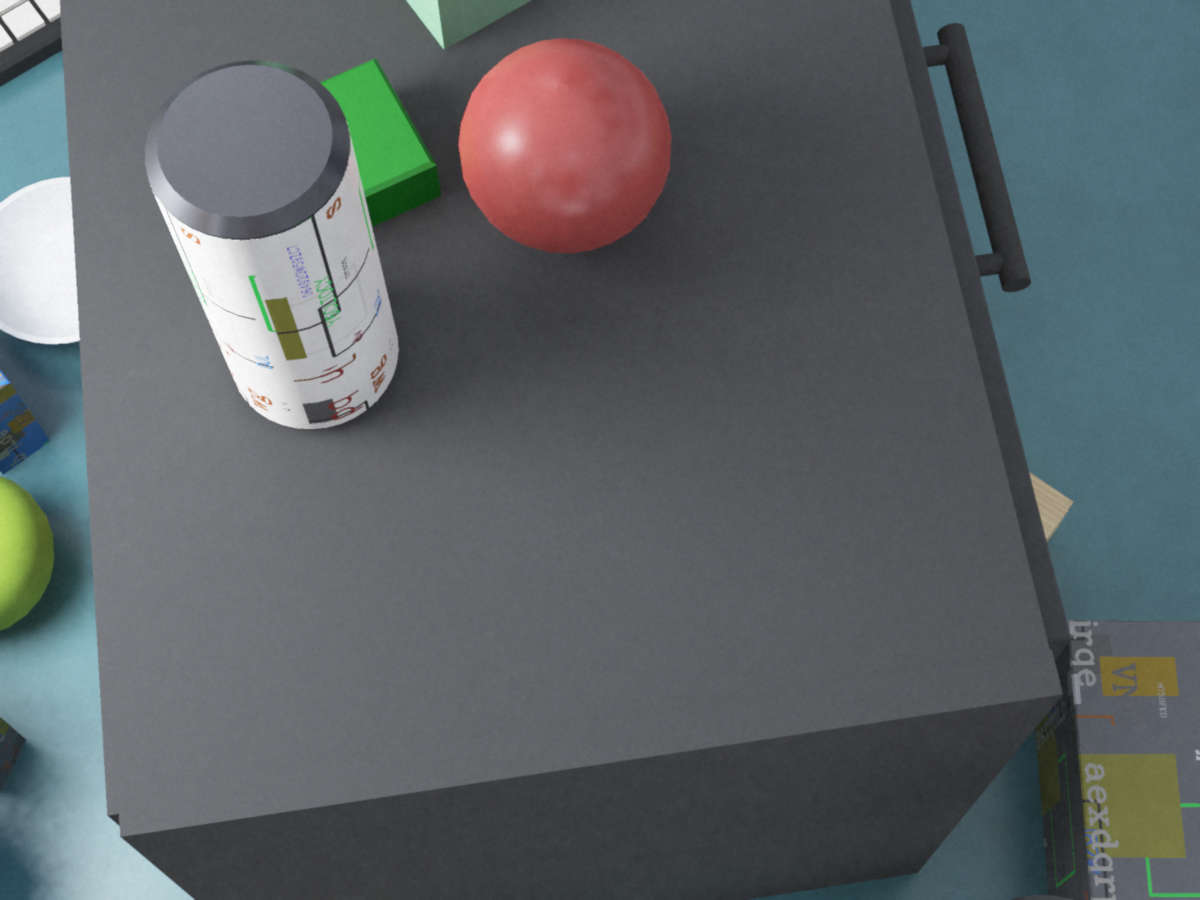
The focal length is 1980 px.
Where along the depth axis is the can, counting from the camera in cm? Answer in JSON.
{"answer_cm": 50.4}
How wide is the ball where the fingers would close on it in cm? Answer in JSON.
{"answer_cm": 6.5}
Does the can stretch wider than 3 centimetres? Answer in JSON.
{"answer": true}
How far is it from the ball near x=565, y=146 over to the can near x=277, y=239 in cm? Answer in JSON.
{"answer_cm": 11.7}
